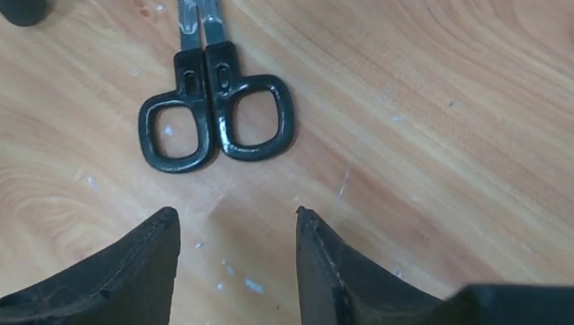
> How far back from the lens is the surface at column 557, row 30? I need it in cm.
Approximately 16.3 cm.
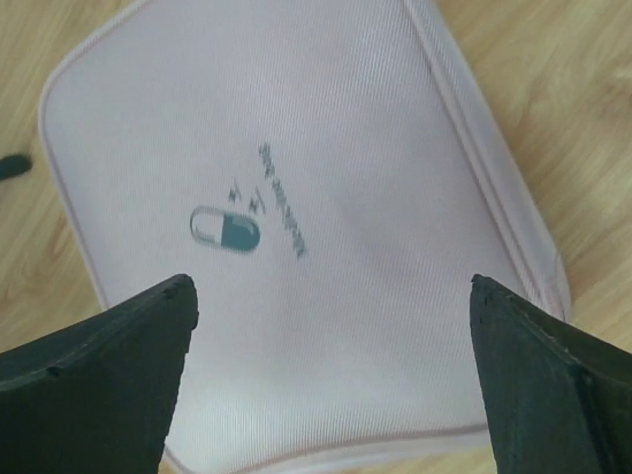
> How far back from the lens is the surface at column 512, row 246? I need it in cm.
Approximately 19.0 cm.
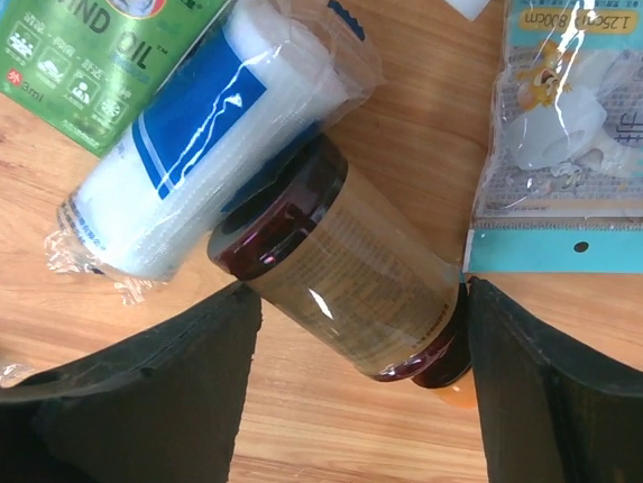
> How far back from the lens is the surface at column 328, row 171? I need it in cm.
Approximately 12.0 cm.
